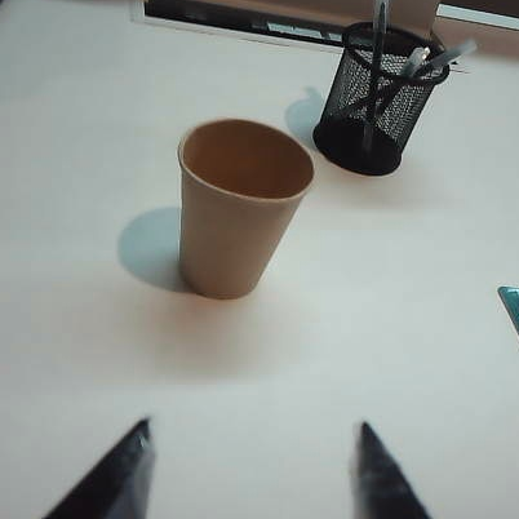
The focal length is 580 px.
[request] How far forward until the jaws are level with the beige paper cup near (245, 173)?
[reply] Still 267 mm.
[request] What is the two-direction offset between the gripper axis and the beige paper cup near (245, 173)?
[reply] Move the gripper 34 mm to the left and 78 mm down.
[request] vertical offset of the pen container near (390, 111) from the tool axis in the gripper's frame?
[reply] The TCP, moving up or down in the end effector's frame to center on the pen container near (390, 111), needs to go 77 mm down.
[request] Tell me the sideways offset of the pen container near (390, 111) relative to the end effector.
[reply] Around 69 mm to the right.
